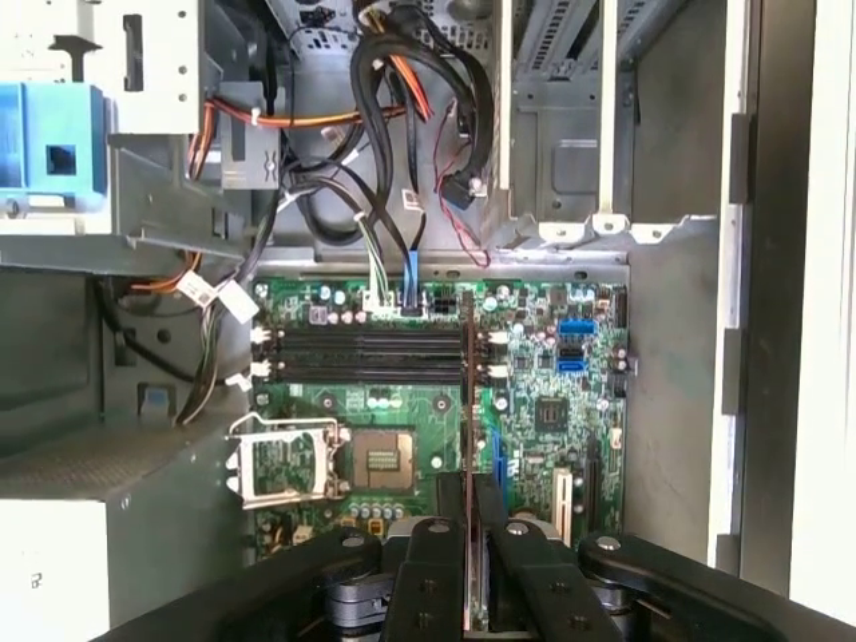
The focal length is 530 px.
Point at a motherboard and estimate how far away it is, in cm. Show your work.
Pixel: (379, 368)
Edge pixels: (262, 417), (626, 417)
Size in the image = 626 - 262 = 364 px
Physical size ≈ 23.8 cm
Depth = focal length · physical size / size in the image = 530 · 23.8 / 364 = 34.7 cm
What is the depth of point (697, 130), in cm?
24.7
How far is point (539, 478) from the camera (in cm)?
34.9
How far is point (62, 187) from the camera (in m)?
0.190
